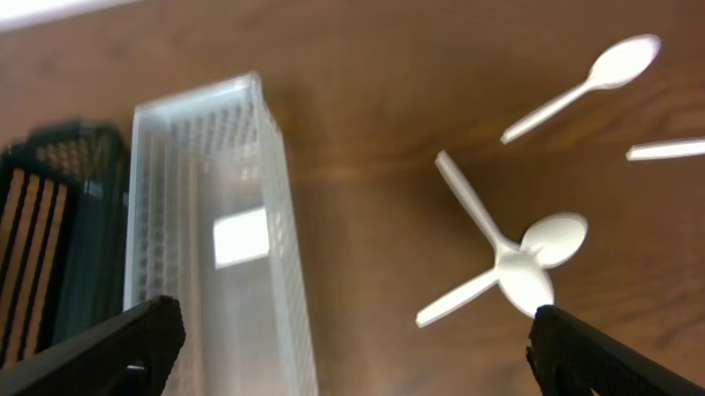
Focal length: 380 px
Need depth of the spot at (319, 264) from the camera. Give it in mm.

356 millimetres

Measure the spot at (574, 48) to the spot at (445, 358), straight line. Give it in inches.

13.3 inches

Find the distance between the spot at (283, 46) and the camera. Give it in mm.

461 millimetres

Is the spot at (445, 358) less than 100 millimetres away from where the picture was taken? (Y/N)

N

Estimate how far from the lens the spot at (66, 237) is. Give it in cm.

39.9 centimetres

